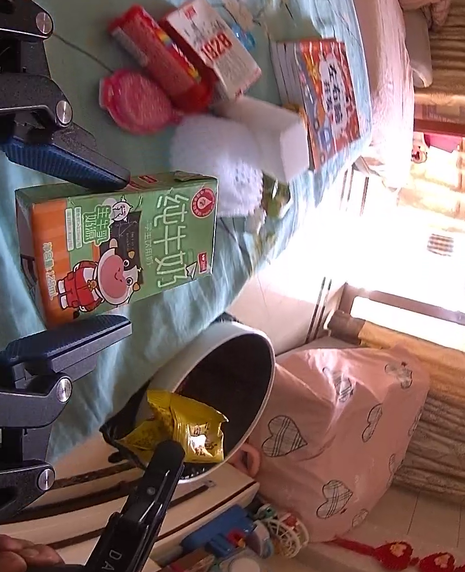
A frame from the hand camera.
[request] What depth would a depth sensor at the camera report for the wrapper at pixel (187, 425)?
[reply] 19.7 cm
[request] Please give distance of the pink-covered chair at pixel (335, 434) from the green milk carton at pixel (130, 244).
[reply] 139.4 cm
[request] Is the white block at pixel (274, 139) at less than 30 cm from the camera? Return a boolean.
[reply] True
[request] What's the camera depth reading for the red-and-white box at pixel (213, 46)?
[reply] 18.6 cm
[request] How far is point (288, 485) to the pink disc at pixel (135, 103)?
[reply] 142.5 cm
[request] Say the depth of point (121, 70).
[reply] 16.3 cm
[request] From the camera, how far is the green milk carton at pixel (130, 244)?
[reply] 11.4 cm
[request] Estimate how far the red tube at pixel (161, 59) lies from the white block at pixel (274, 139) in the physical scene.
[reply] 9.4 cm
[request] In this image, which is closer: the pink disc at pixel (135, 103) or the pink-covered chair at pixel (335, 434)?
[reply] The pink disc
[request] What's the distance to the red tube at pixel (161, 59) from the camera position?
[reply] 16.4 cm
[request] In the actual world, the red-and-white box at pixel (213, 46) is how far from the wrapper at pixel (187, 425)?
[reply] 27.1 cm
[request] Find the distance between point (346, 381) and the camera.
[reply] 132.3 cm
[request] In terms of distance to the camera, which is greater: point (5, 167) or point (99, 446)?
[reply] Point (99, 446)
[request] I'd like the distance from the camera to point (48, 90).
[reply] 6.0 cm
